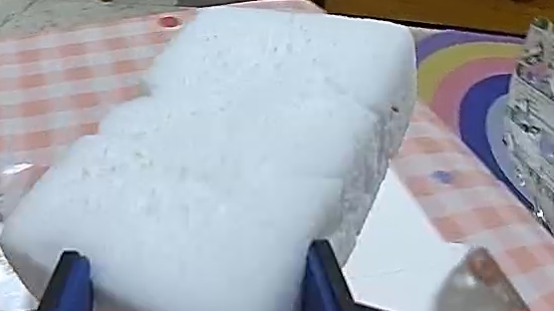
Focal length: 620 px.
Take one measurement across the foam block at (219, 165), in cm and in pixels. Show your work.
True size ≈ 6.7 cm
Endpoints: (111, 108), (356, 237)
Size in pixels = √((356 − 111)² + (237 − 108)²) = 277 px
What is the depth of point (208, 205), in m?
0.122
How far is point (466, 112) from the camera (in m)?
1.070
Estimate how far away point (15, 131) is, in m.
0.325
